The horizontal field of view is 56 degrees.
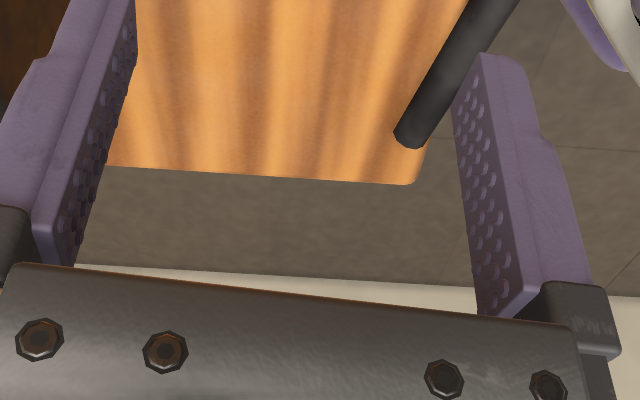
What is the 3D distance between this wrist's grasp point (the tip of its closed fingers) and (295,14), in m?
0.25

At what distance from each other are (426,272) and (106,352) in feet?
6.94

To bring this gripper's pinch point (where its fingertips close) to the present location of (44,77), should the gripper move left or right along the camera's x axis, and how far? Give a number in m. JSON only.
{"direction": "left", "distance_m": 0.041}

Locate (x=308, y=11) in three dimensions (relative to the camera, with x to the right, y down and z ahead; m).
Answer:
(-0.007, -0.113, 0.365)

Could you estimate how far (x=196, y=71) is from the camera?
40.7 centimetres

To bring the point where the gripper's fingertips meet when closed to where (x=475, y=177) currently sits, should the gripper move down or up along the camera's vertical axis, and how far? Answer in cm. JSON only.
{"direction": "down", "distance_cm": 2.7}

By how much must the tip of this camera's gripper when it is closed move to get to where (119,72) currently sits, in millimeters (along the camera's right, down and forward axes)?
(-34, 7, -15)

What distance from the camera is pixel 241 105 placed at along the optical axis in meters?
0.43

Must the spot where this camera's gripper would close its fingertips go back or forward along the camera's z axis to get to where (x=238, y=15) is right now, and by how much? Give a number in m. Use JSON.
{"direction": "forward", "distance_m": 0.243}

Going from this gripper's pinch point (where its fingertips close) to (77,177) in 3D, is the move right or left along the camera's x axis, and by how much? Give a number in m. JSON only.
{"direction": "left", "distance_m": 0.033}

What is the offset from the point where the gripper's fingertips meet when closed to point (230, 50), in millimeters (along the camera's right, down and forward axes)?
(-55, -65, 265)

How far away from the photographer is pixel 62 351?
0.208 feet

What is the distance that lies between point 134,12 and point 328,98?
1.017 ft

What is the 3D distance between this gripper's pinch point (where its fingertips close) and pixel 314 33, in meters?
0.26

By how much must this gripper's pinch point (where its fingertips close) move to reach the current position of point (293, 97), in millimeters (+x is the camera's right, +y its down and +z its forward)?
(-16, -41, 297)

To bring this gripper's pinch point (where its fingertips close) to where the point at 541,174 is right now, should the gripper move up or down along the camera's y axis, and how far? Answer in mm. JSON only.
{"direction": "down", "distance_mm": 26}

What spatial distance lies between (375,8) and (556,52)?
1099mm

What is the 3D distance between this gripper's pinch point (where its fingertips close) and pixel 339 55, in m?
0.27

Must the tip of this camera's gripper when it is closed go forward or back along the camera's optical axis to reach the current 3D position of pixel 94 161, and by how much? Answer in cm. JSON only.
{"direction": "back", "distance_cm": 2.5}

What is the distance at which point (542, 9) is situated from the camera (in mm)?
1239
